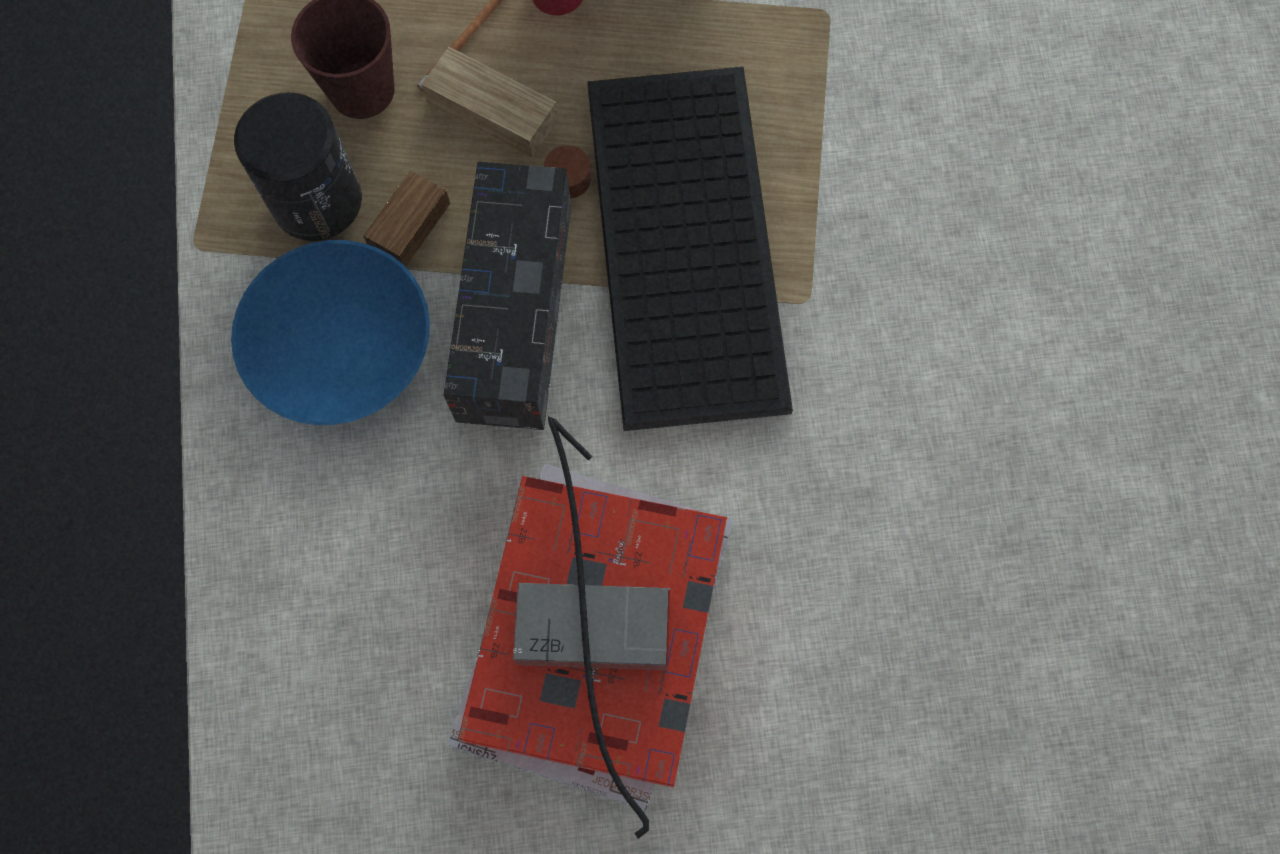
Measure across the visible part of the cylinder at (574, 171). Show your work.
True size: about 4.2 cm
Edges: (555, 148), (587, 187)
Apparent size = sqrt((587 - 555)^2 + (187 - 148)^2) = 50 px
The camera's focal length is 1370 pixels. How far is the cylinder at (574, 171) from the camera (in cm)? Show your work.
Distance from the camera = focal length * true size / apparent size = 1370 * 4.2 / 50 = 115.1 cm
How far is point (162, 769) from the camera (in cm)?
176.8
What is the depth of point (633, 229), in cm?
109.0
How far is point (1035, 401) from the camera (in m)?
1.061
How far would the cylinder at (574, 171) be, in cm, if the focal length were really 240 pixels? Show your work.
Distance from the camera = focal length * true size / apparent size = 240 * 4.2 / 50 = 20.2 cm
